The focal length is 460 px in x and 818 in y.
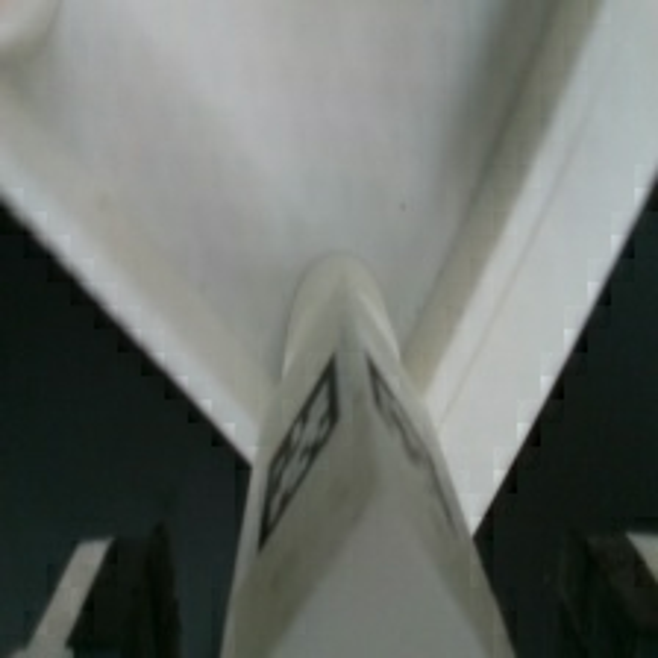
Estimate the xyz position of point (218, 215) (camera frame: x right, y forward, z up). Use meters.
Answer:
(-0.036, 0.147, 0.019)

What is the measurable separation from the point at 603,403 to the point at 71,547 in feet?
0.62

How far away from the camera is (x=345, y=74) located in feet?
0.46

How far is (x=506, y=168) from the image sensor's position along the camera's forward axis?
0.440 ft

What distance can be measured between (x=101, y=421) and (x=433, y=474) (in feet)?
0.39

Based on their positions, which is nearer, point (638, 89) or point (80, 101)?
point (638, 89)

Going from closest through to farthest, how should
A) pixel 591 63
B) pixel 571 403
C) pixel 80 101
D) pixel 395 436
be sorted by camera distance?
pixel 395 436 → pixel 591 63 → pixel 80 101 → pixel 571 403

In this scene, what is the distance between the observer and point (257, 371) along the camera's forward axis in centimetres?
15.3

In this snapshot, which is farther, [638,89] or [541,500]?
[541,500]

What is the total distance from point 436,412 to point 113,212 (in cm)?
10.1

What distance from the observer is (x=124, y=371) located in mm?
154

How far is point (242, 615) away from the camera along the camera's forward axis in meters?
0.07

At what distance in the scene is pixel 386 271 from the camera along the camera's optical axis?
152mm

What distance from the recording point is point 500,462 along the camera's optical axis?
0.438 feet

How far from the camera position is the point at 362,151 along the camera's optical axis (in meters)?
0.14

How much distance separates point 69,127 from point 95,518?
0.246 ft

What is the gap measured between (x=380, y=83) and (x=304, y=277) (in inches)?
1.64

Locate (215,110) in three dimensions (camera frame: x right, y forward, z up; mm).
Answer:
(-36, 141, 37)

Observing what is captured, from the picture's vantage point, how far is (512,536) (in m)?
0.17

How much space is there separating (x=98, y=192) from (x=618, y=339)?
17.2cm

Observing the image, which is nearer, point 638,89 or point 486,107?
point 638,89

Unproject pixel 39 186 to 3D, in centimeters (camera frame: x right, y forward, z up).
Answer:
(-7.6, 12.1, 2.0)

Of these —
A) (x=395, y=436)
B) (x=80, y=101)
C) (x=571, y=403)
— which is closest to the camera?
(x=395, y=436)
